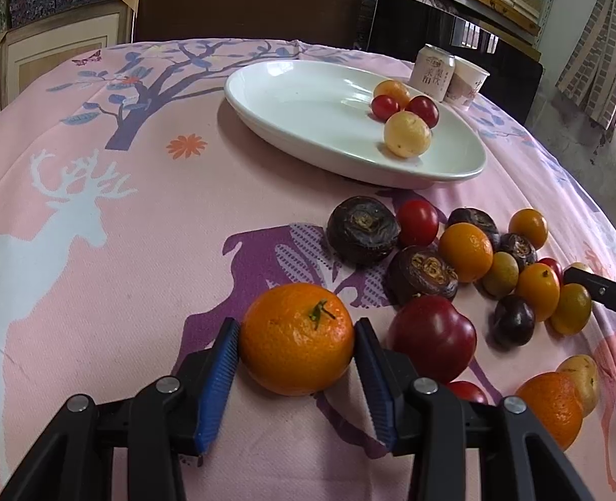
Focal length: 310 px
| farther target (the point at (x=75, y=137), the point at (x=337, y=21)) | The point at (x=337, y=21) |
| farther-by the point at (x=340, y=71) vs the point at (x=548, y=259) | 160 millimeters |
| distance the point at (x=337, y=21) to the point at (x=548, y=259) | 1144 millimeters |
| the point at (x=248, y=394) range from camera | 118 millimeters |
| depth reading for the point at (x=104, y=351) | 112 millimeters |
